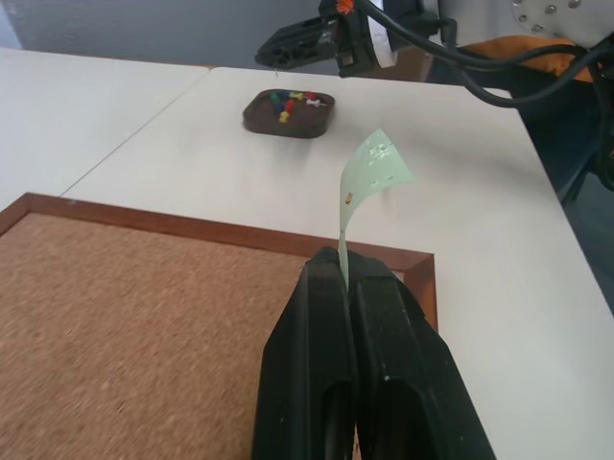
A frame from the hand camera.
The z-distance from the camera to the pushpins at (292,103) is 40cm.
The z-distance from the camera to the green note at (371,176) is 10cm.
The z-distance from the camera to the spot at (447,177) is 33cm.
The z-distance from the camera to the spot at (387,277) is 8cm.
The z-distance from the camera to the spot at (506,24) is 25cm.
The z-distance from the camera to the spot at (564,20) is 24cm.
